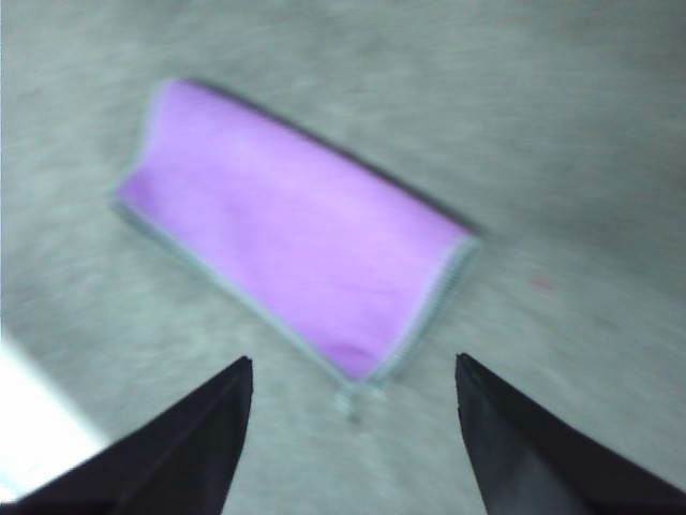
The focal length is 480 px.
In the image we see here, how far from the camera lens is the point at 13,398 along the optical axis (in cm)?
41.3

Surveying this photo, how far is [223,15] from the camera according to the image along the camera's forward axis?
0.36 meters

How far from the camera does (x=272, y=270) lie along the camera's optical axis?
319mm

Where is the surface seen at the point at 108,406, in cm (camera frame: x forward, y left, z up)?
(37.0, 18.5, -11.4)

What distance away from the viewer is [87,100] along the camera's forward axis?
40.5 centimetres

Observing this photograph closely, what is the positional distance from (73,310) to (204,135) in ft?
0.61

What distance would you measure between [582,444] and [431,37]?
0.27 metres

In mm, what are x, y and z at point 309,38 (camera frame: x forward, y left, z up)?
(329, 29, 147)

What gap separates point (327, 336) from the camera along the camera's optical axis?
0.30 meters

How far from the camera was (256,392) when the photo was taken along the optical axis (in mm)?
325

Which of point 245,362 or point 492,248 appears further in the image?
point 492,248

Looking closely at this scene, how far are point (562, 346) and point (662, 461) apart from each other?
0.229ft

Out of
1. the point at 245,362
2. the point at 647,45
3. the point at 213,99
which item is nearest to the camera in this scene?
the point at 245,362

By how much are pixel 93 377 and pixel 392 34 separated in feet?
1.09

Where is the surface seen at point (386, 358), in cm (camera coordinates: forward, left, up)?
(27.9, -2.0, -5.9)

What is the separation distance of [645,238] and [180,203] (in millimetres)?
288

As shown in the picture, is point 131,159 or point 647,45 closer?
point 647,45

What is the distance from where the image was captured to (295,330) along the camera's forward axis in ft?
1.02

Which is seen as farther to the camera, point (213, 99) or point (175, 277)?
point (175, 277)

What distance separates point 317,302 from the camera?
0.31 m

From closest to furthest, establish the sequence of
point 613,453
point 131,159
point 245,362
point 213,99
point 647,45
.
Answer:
point 613,453
point 245,362
point 647,45
point 213,99
point 131,159

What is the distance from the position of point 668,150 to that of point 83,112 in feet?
1.38

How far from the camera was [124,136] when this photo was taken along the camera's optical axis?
1.263 feet
